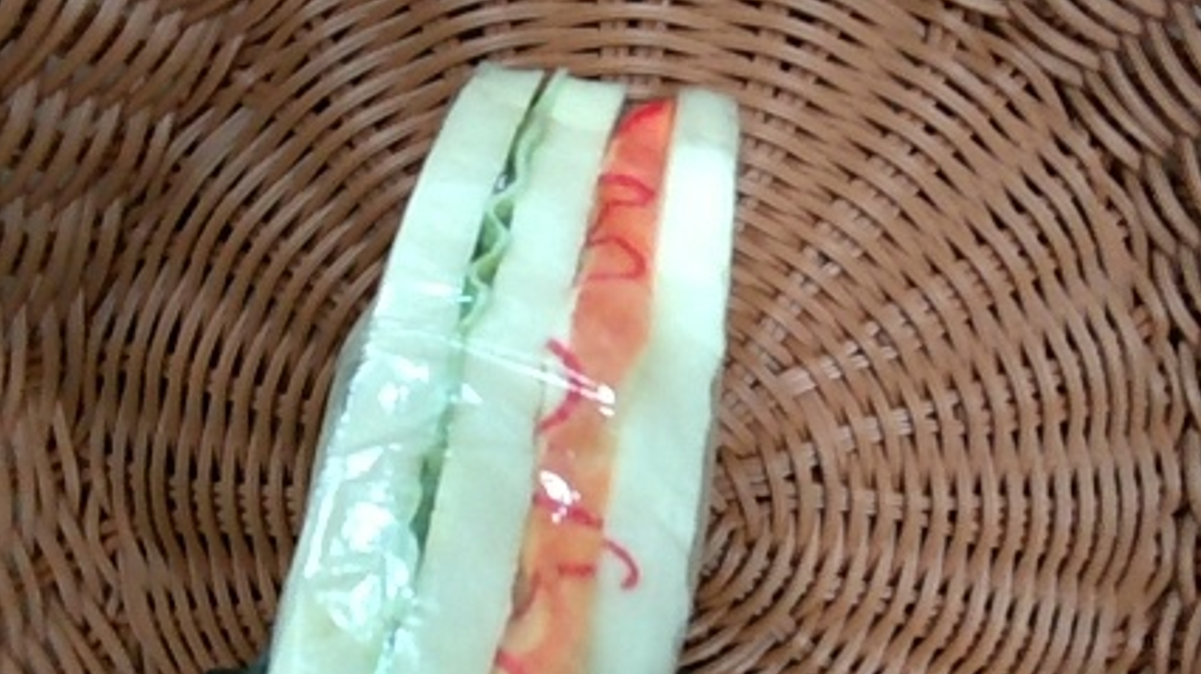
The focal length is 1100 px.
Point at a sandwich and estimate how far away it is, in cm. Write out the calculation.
Position in the image: (503, 613)
Edge pixels: (302, 535), (688, 604)
Apparent size = √((688 − 302)² + (604 − 535)²) = 392 px
True size ≈ 4.8 cm
Depth = focal length × true size ÷ apparent size = 1100 × 4.8 ÷ 392 = 13.5 cm
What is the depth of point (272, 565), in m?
0.223
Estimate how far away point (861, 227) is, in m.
0.205
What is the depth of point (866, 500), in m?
0.216
